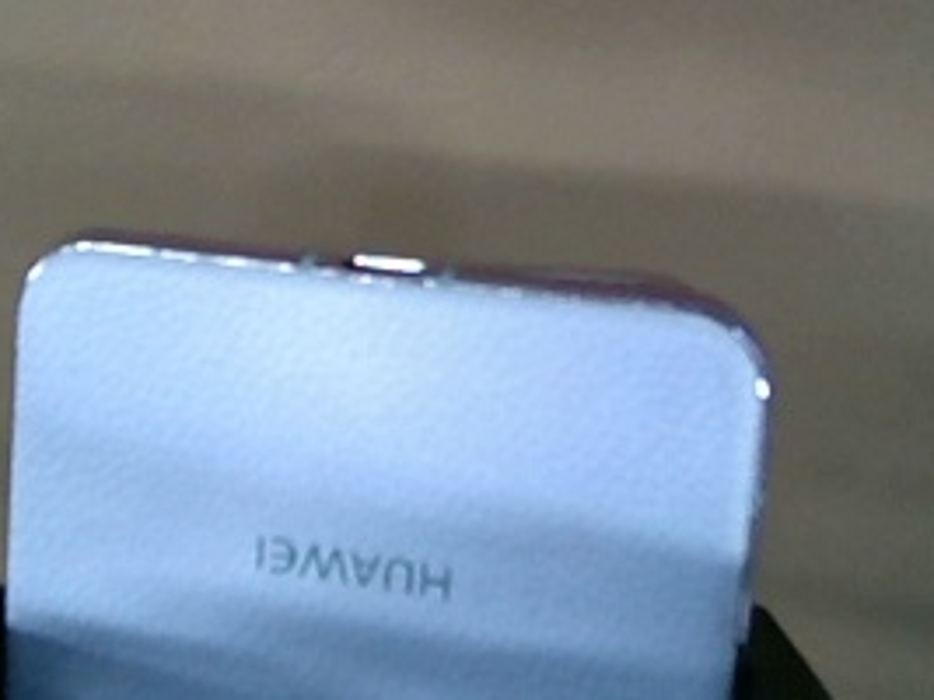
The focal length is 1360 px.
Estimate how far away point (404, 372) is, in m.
0.130
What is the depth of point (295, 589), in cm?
13.3
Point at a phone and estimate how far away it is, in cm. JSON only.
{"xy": [383, 530], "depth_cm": 13.1}
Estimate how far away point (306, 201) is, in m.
0.208
